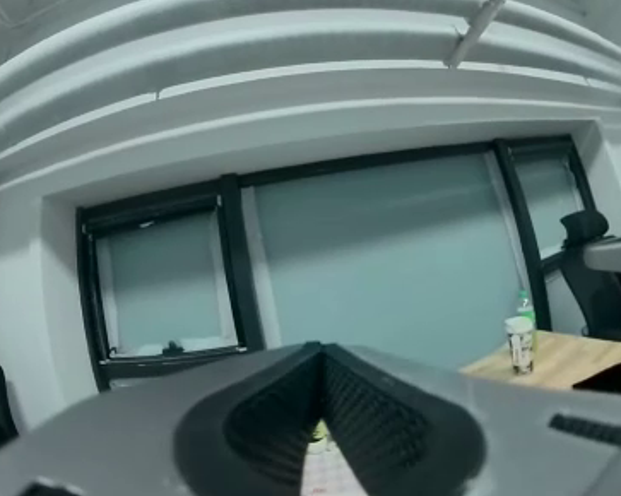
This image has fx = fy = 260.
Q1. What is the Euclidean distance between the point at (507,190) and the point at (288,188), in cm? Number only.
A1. 134.8

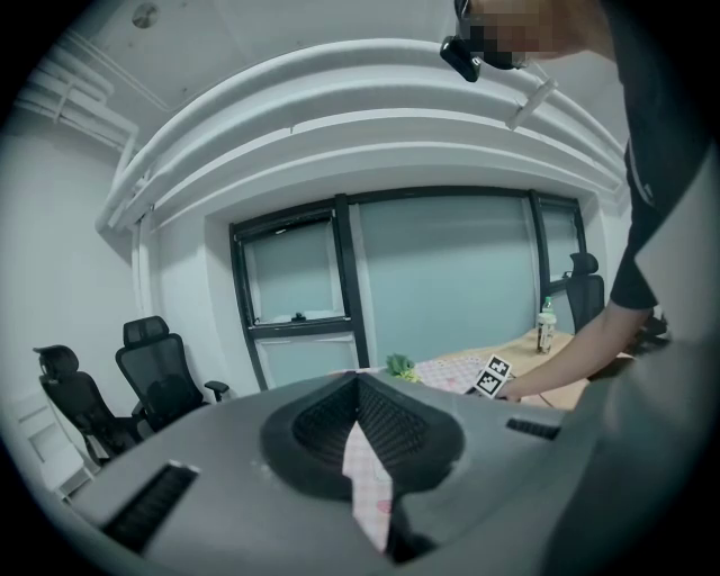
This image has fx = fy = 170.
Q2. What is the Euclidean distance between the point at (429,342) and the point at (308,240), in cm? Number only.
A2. 117.7

